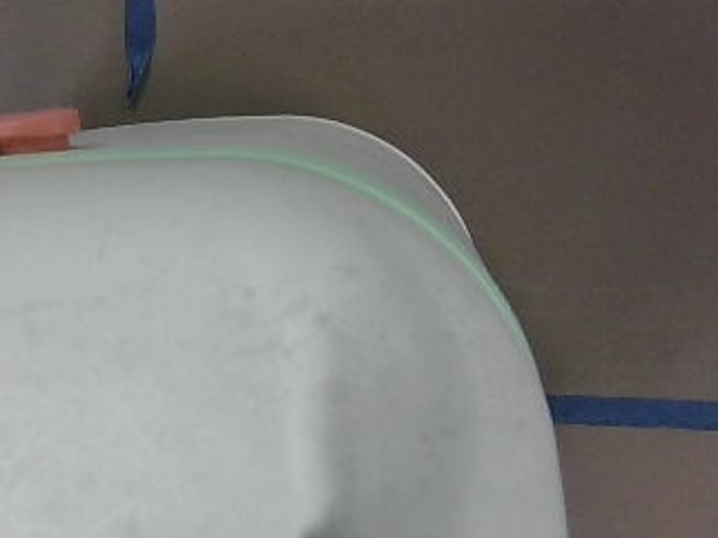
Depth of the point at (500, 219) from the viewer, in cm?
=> 33.4 centimetres.
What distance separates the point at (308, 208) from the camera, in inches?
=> 6.3 inches, roughly.
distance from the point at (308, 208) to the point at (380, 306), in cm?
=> Around 1.9 centimetres.
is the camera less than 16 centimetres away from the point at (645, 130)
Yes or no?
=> no
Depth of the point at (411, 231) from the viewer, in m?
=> 0.166 metres or so.
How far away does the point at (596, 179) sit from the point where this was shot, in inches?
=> 13.0 inches, roughly.
